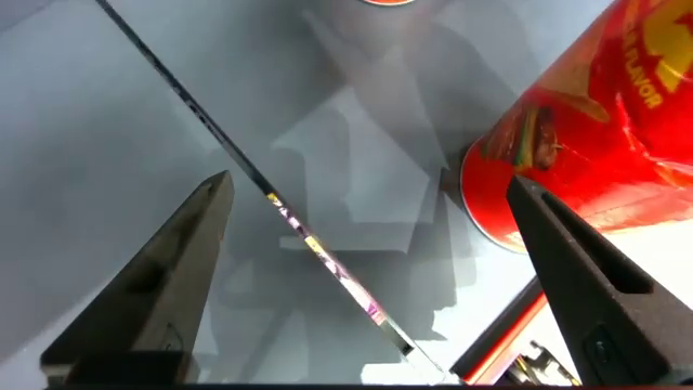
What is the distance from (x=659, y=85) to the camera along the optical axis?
71 mm

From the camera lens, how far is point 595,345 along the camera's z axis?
3.27 inches

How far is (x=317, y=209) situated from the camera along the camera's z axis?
0.17 meters

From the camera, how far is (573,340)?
0.09 m

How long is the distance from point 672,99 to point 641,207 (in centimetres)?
3.4

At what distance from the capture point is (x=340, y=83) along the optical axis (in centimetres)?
18.4

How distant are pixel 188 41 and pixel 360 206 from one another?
126mm

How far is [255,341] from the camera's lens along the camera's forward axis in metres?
0.15

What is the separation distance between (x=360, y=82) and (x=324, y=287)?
10.5 centimetres

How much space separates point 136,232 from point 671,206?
0.623ft

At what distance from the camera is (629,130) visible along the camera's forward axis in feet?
0.26

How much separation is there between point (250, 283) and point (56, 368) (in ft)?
0.32

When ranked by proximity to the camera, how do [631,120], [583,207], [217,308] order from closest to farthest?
[631,120] → [583,207] → [217,308]

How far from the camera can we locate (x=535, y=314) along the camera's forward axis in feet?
0.51

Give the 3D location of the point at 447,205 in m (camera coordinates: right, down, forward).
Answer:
(0.048, 0.001, 0.169)

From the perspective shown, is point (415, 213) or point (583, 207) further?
point (415, 213)

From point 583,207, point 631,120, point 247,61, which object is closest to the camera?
point 631,120

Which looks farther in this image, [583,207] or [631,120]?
[583,207]

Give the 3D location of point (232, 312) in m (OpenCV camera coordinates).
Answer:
(-0.050, 0.047, 0.154)

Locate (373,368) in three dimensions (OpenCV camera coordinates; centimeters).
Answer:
(1.1, 6.9, 15.0)

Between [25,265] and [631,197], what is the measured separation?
0.23 metres

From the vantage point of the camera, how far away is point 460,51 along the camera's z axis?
0.19 metres

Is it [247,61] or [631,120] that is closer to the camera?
[631,120]
